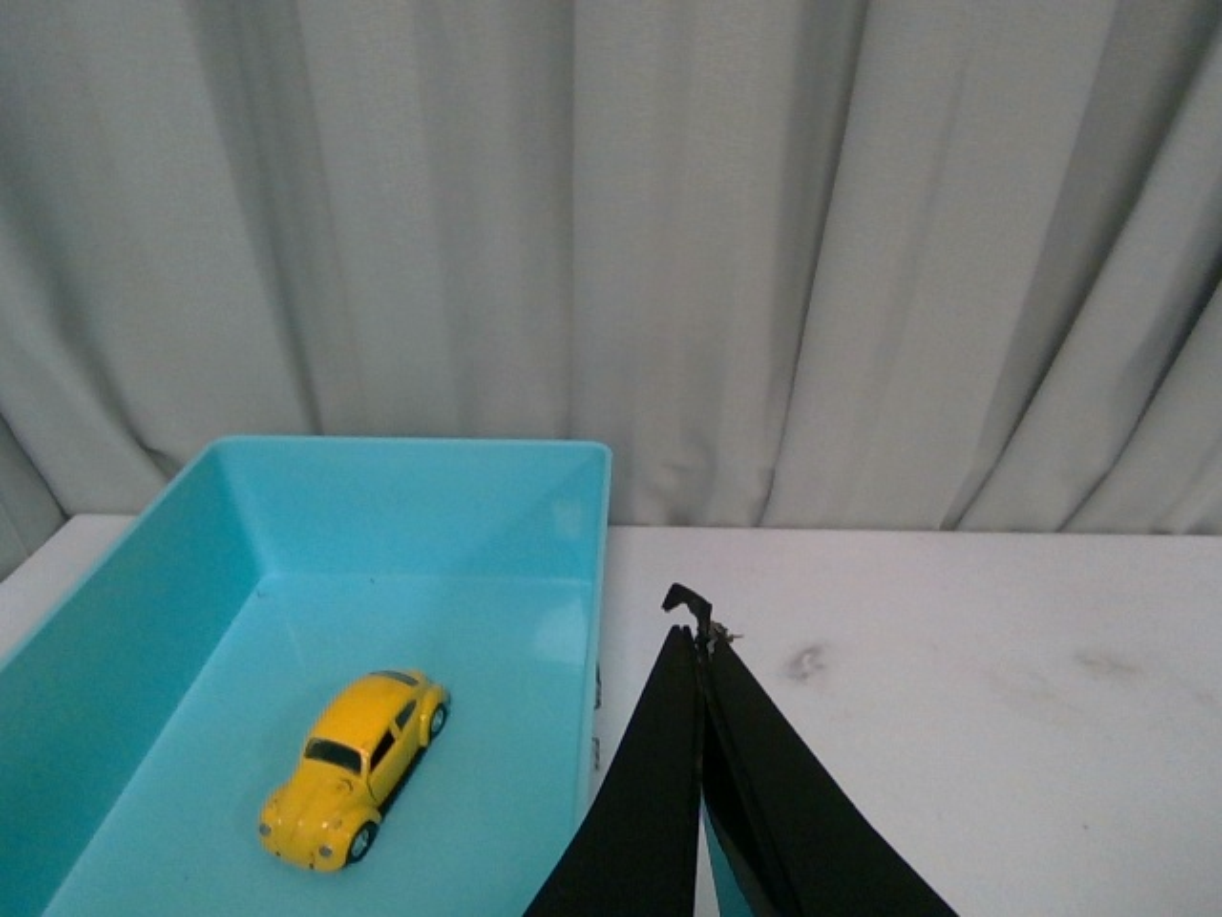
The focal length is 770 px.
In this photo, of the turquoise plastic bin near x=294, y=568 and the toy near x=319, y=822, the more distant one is the turquoise plastic bin.
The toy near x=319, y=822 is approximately 46 millimetres in width.
